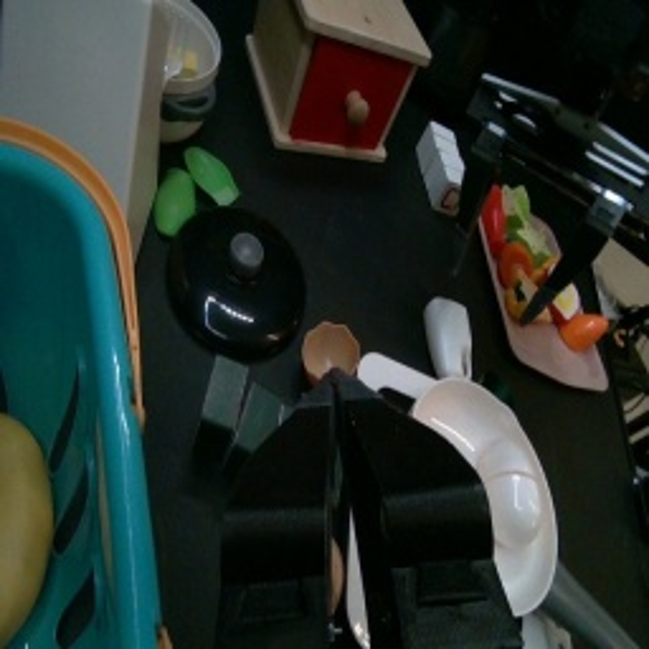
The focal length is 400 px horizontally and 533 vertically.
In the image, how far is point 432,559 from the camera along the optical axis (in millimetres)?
72

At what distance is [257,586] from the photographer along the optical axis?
70mm

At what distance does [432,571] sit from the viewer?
2.82 inches

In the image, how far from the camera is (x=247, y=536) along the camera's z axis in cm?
7.1

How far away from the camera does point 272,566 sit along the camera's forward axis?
0.070 m

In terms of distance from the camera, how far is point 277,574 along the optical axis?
0.070 meters

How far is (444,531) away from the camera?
7.2cm
